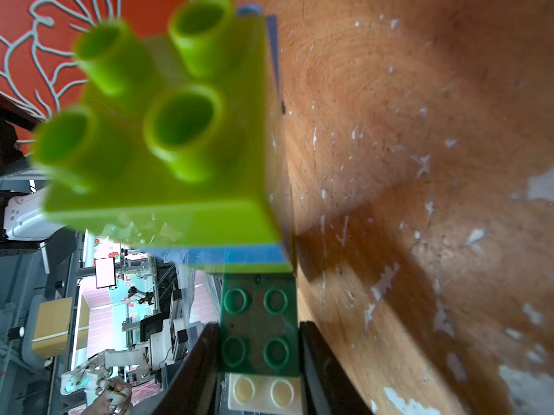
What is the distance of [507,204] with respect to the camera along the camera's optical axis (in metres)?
0.072

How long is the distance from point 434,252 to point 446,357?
34 millimetres

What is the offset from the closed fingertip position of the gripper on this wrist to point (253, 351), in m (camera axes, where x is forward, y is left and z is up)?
(-0.014, 0.001, 0.001)

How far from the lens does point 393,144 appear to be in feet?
0.327

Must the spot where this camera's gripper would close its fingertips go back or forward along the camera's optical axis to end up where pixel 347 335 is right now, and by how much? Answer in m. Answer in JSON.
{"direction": "forward", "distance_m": 0.031}

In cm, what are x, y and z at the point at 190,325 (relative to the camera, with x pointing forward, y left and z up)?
(55.9, 21.2, -26.7)

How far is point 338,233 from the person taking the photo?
12.9 cm

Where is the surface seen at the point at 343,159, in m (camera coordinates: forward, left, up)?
(0.122, -0.034, 0.023)

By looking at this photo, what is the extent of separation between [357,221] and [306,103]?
74mm

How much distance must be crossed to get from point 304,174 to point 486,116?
8.9cm

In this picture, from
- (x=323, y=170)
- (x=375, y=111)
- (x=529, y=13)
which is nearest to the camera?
(x=529, y=13)

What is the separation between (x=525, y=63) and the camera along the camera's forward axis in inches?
2.65

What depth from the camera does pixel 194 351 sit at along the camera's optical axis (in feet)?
0.244

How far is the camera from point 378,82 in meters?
0.104

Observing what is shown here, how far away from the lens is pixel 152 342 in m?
0.820

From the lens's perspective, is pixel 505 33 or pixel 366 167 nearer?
pixel 505 33

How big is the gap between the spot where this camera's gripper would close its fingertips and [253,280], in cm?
2.3

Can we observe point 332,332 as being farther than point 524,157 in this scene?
Yes

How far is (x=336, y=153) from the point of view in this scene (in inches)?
4.98

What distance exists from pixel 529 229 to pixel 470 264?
17 millimetres

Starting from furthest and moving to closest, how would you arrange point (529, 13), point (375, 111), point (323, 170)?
point (323, 170)
point (375, 111)
point (529, 13)

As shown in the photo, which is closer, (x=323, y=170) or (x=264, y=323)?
(x=264, y=323)

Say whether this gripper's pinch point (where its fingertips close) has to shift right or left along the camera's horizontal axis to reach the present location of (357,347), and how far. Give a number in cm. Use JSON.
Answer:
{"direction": "right", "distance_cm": 4.7}

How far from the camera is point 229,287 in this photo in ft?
0.295

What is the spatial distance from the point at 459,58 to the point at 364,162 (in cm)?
4.5

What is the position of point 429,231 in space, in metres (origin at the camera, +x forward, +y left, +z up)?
(0.090, -0.055, -0.008)

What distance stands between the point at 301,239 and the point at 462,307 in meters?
0.088
